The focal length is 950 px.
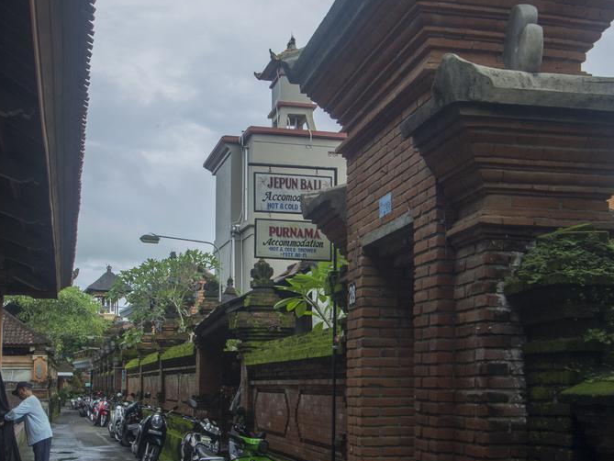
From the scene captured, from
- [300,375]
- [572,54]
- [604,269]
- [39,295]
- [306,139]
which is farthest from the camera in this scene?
[306,139]

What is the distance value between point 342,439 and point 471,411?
3248 millimetres

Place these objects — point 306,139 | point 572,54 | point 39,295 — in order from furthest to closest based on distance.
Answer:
point 306,139 → point 39,295 → point 572,54

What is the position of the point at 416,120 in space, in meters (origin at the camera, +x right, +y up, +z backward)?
(0.61, 0.61, -5.35)

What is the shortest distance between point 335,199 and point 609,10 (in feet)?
9.55

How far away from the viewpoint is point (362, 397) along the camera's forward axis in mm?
6730

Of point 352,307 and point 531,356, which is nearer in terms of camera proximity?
point 531,356

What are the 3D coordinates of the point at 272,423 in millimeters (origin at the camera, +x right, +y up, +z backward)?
(-418, -2320, -11293)

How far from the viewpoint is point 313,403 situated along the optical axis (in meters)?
9.42

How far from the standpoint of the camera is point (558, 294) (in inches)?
185

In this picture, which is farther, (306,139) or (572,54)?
(306,139)

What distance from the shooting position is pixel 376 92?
674 centimetres

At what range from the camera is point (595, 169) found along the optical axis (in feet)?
17.2

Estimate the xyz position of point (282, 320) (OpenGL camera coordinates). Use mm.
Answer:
(-324, -1194, -12485)

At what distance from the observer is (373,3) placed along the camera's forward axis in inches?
240

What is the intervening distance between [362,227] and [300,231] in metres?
4.00

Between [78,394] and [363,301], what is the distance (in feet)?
223

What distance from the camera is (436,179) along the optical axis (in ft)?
18.8

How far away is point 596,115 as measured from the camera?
5.05 metres

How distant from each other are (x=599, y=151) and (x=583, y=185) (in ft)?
0.71

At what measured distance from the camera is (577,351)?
4615mm

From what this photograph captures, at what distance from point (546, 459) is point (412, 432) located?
201 centimetres

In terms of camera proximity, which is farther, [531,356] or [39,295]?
[39,295]
